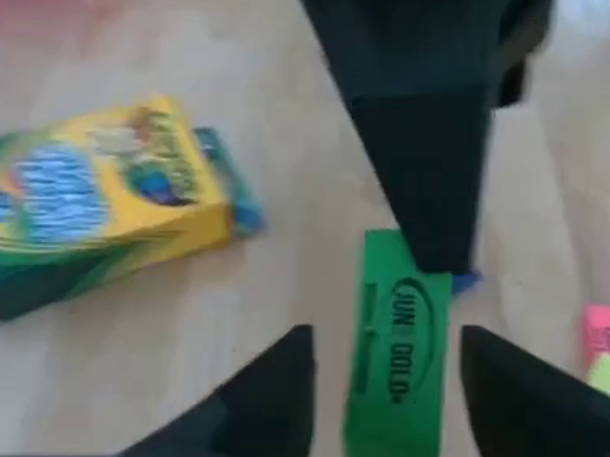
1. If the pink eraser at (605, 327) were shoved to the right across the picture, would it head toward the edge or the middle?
The edge
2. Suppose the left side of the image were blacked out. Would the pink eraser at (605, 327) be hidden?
No
